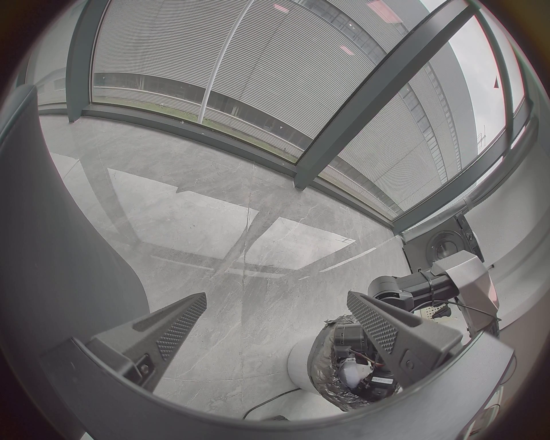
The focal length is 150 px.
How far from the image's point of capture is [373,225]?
123.3 cm

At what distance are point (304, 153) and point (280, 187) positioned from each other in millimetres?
273

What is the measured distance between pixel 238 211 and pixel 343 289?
1.994ft

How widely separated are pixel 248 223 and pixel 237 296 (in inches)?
10.56

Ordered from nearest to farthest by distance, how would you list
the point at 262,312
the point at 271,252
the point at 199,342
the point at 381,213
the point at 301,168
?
the point at 199,342 → the point at 262,312 → the point at 271,252 → the point at 301,168 → the point at 381,213

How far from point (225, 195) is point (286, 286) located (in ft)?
1.390

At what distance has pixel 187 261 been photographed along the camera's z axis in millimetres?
387

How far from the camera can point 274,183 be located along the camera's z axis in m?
0.787

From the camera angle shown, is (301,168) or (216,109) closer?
(216,109)

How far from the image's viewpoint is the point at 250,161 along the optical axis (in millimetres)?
780

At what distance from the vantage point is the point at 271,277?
0.502m

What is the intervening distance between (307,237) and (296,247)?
99mm

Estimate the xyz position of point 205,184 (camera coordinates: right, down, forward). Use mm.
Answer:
(-280, -147, 557)

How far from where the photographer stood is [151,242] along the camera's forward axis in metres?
0.354

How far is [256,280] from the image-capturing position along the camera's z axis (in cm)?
46.8

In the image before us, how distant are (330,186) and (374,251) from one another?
1.993 feet

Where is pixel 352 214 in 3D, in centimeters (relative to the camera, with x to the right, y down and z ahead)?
(62.1, -5.0, 110.2)

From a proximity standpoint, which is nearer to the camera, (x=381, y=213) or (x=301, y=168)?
(x=301, y=168)

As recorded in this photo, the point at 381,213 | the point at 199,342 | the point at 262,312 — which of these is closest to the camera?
the point at 199,342

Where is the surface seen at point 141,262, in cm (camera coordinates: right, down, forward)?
(-36.7, 11.6, 31.3)

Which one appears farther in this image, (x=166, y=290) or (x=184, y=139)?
(x=184, y=139)

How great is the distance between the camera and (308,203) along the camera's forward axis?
85.5cm

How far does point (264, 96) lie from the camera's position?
0.565 metres
